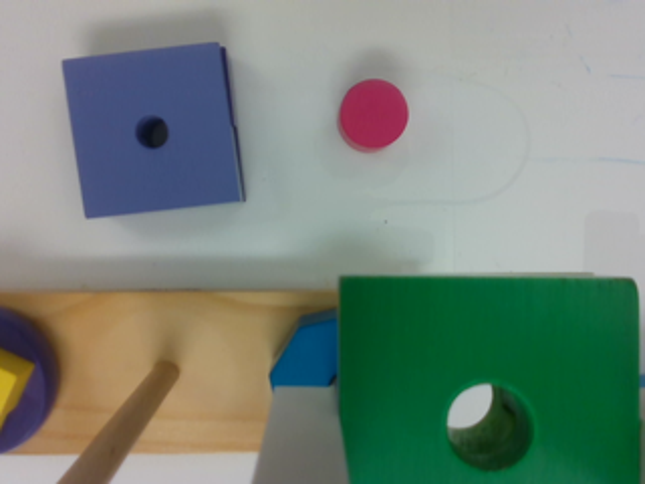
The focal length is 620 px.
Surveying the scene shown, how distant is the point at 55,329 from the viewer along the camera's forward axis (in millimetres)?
326

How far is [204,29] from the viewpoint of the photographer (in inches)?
13.22

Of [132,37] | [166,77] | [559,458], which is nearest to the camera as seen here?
[559,458]

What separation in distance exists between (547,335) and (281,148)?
0.250 metres

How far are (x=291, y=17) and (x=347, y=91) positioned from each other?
5.0cm

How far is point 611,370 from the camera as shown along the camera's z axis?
0.356 feet

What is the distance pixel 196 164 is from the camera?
12.33 inches

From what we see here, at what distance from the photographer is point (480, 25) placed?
33.9cm

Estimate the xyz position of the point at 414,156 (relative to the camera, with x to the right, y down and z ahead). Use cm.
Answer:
(5.0, -4.7, 34.3)

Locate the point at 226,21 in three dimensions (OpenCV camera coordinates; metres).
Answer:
(-0.052, -0.118, 0.336)

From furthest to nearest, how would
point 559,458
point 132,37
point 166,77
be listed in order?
1. point 132,37
2. point 166,77
3. point 559,458

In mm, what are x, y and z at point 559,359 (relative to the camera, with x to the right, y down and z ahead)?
(41, 21, 108)

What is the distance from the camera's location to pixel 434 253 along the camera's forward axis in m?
0.347

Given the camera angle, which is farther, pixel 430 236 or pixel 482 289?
pixel 430 236

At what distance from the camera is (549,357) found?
108 mm

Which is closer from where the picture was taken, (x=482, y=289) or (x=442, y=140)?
(x=482, y=289)

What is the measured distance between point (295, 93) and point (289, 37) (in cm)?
3.0

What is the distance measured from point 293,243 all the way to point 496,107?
0.442 ft

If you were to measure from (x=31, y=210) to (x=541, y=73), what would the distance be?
0.288 meters

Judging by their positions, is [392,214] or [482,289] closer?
[482,289]

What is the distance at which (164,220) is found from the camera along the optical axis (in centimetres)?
34.2

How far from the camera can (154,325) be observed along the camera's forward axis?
0.328 m
